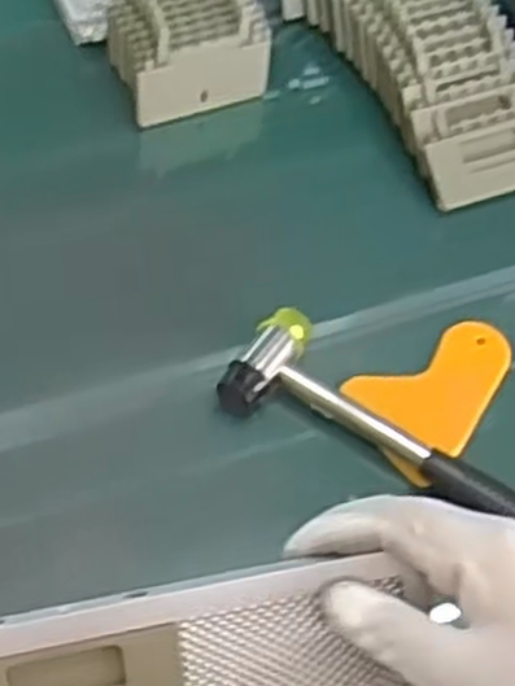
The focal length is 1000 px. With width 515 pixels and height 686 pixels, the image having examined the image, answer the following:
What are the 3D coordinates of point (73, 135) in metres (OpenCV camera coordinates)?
(-0.184, -0.203, 1.012)

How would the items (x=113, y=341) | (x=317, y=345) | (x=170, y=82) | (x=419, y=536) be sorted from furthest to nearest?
(x=317, y=345), (x=113, y=341), (x=170, y=82), (x=419, y=536)

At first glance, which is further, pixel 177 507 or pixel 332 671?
pixel 177 507

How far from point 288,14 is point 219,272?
1.454 feet

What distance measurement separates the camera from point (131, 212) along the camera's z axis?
1060mm

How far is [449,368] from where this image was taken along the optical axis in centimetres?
55.9

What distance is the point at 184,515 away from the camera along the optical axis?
110.5cm

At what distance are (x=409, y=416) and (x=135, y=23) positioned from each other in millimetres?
287

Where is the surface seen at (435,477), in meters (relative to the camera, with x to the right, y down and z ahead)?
(0.090, 0.070, 0.514)

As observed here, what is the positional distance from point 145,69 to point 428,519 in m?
0.356

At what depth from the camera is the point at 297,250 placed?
1.139 meters

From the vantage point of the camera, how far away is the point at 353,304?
3.841 feet

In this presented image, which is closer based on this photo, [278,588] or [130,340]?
[278,588]

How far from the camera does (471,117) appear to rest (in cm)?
63.6

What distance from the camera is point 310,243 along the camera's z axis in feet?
3.736

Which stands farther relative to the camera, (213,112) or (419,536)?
(213,112)

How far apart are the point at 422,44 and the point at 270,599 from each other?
0.399 meters

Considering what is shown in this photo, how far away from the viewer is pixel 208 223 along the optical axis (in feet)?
3.593

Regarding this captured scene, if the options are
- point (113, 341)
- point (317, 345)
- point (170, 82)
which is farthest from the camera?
point (317, 345)

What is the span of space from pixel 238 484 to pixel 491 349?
0.583m

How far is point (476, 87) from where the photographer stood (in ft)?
2.104

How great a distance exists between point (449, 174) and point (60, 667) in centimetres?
39.7

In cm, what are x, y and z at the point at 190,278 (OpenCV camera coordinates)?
(-7.5, -6.8, 110.2)
